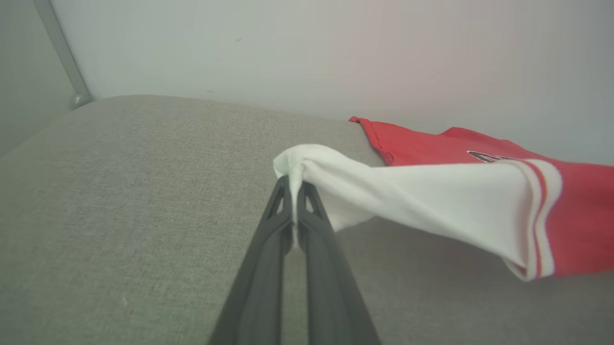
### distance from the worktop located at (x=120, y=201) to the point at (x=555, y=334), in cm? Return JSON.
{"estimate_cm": 33.3}

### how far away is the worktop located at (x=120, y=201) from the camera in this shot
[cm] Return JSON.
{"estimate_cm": 18.2}

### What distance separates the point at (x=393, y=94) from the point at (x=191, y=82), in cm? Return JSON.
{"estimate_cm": 41.0}

